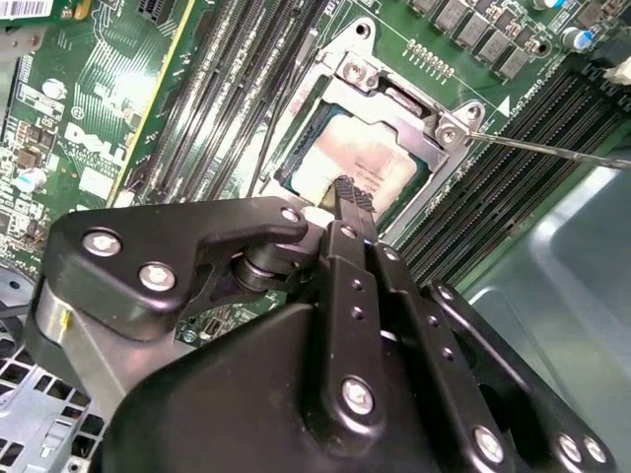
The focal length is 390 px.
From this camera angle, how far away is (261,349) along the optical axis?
7.2 centimetres

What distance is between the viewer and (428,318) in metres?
0.095

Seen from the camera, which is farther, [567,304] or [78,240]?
[567,304]

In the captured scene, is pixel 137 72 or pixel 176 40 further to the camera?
pixel 137 72

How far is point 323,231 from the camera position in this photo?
12.6 cm

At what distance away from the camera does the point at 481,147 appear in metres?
0.168

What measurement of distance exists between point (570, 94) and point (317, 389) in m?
0.158

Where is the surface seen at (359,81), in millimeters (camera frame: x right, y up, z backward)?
(17, 58, -148)

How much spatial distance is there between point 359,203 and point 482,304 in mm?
94

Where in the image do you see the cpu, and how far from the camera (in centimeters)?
[380, 158], 16.2 centimeters

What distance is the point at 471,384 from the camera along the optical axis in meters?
0.078

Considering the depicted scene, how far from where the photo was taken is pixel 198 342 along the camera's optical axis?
0.227 metres

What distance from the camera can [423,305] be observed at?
0.099 meters

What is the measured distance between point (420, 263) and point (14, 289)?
0.755ft

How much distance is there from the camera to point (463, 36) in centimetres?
13.9

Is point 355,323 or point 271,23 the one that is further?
point 271,23

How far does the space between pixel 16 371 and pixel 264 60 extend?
0.229m

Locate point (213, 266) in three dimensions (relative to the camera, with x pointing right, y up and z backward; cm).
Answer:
(-2.4, -0.8, -9.5)

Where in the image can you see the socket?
(414, 118)
